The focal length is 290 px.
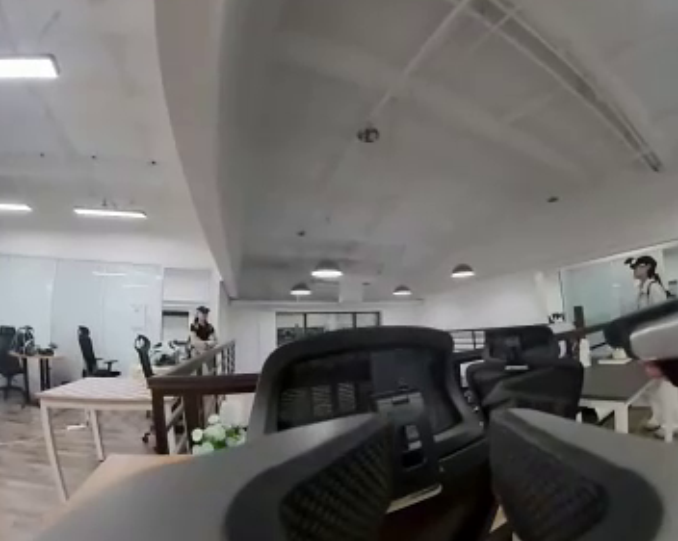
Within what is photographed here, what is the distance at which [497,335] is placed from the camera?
3.760 ft

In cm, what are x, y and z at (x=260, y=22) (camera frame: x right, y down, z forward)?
(-74.5, -197.2, 199.9)

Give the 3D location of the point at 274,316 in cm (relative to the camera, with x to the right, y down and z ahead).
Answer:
(-143.4, 100.5, 653.8)

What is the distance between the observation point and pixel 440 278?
6.11 m

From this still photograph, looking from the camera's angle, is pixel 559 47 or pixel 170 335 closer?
pixel 559 47

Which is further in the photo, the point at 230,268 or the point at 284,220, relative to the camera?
the point at 284,220

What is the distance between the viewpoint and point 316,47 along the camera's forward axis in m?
2.26

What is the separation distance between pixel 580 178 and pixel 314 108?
14.245ft

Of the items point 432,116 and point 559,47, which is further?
point 432,116

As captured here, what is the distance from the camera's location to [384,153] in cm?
373.5

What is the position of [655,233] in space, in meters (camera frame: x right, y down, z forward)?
(5.117, -0.656, 2.963)

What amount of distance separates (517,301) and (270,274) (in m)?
5.46

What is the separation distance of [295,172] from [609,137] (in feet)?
14.82

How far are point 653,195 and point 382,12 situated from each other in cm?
504.4

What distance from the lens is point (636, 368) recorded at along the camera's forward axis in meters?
1.23

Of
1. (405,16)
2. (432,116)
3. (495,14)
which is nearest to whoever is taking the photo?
(495,14)

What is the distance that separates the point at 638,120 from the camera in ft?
6.65

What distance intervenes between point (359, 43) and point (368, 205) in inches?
120.60

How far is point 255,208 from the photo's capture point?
5.29 m

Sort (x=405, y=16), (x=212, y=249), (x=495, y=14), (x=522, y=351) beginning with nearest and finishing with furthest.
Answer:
(x=522, y=351) → (x=495, y=14) → (x=405, y=16) → (x=212, y=249)

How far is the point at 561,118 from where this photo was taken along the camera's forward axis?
2.58m

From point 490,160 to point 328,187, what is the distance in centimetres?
251.7

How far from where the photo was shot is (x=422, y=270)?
21.009 ft
